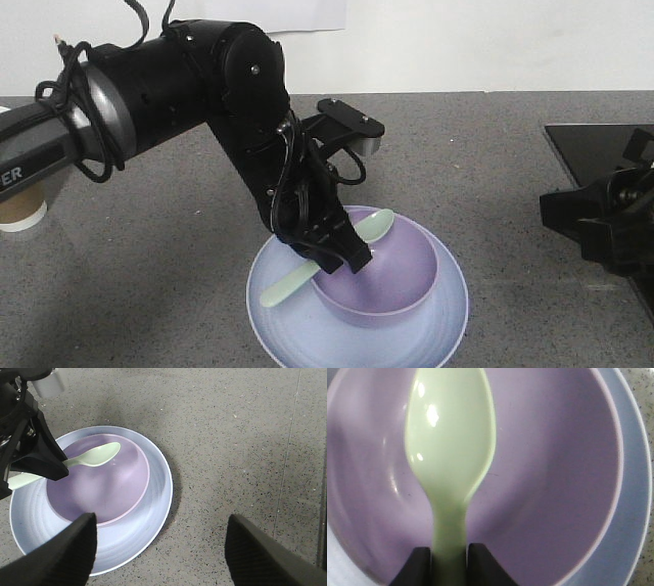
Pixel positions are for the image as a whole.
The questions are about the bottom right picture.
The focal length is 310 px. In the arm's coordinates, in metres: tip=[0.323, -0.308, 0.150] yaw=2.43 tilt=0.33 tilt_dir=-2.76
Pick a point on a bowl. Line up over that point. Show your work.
Bowl: pixel (554, 477)
Where the gripper would land: (448, 565)
Offset right in the image ≈ 0.068 m
Offset up in the image ≈ 0.033 m
Image right, in the arm's axes = (cos(yaw), sin(yaw)) = (cos(2.43), sin(2.43)) = (-0.757, 0.653)
Image up, in the arm's axes = (-sin(yaw), cos(yaw)) = (-0.653, -0.757)
Move = offset right × image right + offset up × image up = 0.068 × (-0.757, 0.653) + 0.033 × (-0.653, -0.757) = (-0.073, 0.019) m
New position = tip + move = (0.323, -0.308) + (-0.073, 0.019) = (0.250, -0.289) m
Distance to move = √((-0.073)² + 0.019²) = 0.075 m
Lined up to begin with (within 0.02 m)? 0.075 ≥ 0.02, so no
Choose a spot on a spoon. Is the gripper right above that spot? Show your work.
Spoon: pixel (451, 445)
Where the gripper would land: (448, 565)
Offset right in the image ≈ 0.002 m
Offset up in the image ≈ 0.047 m
Image right, in the arm's axes = (cos(yaw), sin(yaw)) = (cos(2.43), sin(2.43)) = (-0.757, 0.653)
Image up, in the arm's axes = (-sin(yaw), cos(yaw)) = (-0.653, -0.757)
Move = offset right × image right + offset up × image up = 0.002 × (-0.757, 0.653) + 0.047 × (-0.653, -0.757) = (-0.032, -0.034) m
New position = tip + move = (0.323, -0.308) + (-0.032, -0.034) = (0.291, -0.342) m
Distance to move = √((-0.032)² + (-0.034)²) = 0.047 m
Lined up (within 0.02 m)? 0.047 ≥ 0.02, so no
